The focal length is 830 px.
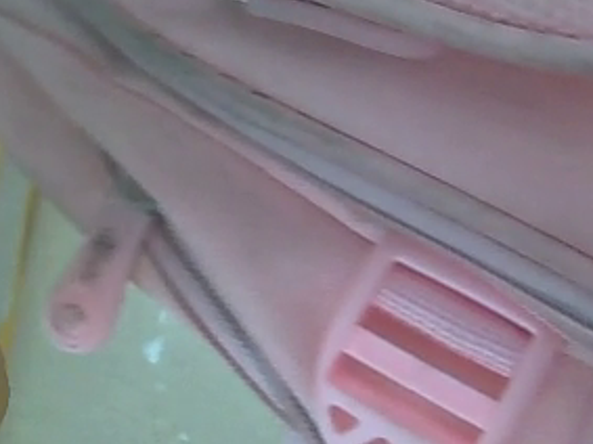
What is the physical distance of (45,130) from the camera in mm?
169

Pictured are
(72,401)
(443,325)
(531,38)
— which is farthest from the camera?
(72,401)

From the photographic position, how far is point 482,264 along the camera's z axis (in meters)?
0.122

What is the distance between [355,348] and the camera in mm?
130

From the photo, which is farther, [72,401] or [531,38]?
[72,401]

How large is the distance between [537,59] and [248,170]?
0.060 meters

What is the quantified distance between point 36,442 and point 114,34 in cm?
15.0

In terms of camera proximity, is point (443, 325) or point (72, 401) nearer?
point (443, 325)

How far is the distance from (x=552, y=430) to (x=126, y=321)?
0.133 m

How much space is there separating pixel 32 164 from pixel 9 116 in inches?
0.41

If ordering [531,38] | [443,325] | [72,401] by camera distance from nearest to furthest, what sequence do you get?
[531,38] → [443,325] → [72,401]

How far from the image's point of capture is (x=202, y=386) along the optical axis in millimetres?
219

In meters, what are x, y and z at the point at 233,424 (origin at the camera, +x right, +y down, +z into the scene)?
(-0.016, 0.052, 0.217)

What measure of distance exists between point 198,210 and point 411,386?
0.047m

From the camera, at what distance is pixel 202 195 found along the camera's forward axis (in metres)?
0.144

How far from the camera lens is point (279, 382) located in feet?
0.503

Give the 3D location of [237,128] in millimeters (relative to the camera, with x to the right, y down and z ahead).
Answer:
(-9, -15, 140)

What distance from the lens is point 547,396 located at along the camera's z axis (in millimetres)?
124

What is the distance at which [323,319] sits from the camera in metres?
0.138

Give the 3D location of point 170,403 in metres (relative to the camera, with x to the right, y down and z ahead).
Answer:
(-0.033, 0.048, 0.225)

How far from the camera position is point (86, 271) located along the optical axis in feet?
0.522
